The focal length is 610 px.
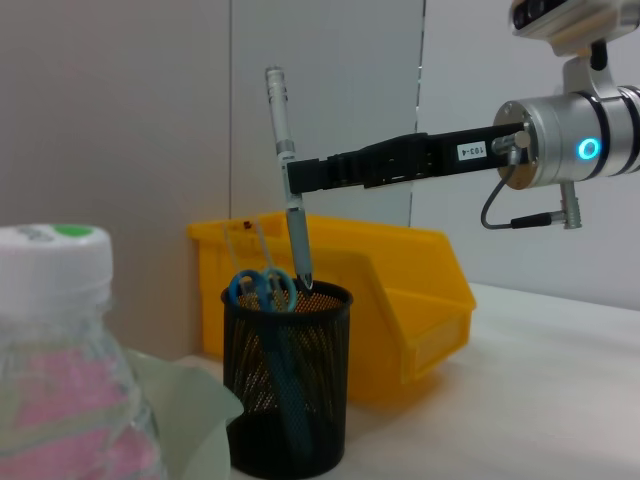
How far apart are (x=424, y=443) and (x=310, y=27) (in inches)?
17.24

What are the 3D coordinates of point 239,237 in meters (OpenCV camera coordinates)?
(-0.060, -0.004, 0.501)

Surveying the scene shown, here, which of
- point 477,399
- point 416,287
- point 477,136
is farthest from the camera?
point 416,287

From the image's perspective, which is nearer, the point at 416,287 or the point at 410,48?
the point at 416,287

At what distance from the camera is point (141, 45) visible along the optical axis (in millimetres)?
467

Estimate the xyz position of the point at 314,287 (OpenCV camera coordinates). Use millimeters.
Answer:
(1, 31, 418)

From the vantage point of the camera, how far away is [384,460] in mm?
391

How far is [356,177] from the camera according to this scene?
35.1 centimetres

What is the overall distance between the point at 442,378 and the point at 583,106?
0.891 feet

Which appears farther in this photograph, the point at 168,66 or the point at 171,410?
the point at 168,66

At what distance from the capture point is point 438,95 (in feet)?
2.83

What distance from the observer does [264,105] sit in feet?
1.97

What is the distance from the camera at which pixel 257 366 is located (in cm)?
35.6

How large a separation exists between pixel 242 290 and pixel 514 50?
22.91 inches

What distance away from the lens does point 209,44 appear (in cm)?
52.6

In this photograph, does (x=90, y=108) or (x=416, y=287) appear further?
(x=416, y=287)

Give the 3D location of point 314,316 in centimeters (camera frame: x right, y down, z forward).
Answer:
(0.1, 4.2, 34.6)

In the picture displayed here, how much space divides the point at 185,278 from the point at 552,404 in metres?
0.32

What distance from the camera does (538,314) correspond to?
2.405 ft

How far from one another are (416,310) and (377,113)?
1.083ft

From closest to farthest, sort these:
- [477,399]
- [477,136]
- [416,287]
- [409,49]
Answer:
[477,136] → [477,399] → [416,287] → [409,49]

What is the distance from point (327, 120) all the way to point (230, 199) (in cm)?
18.2

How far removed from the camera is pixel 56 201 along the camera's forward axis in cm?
42.4
